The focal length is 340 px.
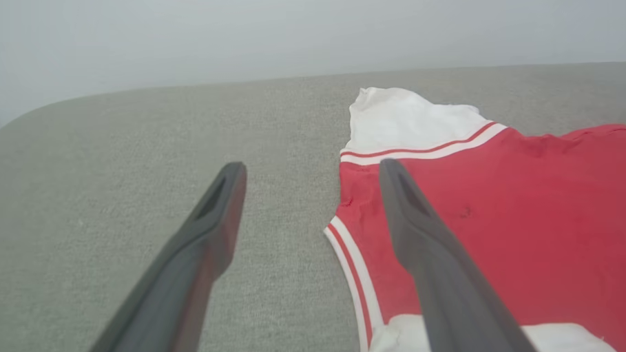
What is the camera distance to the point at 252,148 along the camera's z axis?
0.331 metres

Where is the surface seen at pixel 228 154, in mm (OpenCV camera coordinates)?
(-79, -21, 324)

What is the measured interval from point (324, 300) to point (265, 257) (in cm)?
5.0

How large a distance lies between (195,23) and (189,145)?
0.349m

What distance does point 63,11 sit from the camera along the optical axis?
55.9 cm

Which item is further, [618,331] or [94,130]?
[94,130]

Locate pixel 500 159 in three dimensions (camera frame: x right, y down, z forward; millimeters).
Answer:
(168, -15, 296)

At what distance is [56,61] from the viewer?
0.618 m

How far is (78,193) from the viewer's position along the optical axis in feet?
0.979

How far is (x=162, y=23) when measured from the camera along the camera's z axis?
1.905ft

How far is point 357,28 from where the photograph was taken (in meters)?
0.605

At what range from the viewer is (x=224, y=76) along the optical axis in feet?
2.135

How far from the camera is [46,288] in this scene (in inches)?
9.13

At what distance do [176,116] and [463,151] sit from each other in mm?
311

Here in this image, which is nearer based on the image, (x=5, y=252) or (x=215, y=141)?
(x=5, y=252)

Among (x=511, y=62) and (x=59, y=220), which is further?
(x=511, y=62)

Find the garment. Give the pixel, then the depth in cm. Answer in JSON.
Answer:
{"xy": [578, 233], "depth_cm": 23.8}

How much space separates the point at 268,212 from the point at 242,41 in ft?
1.465
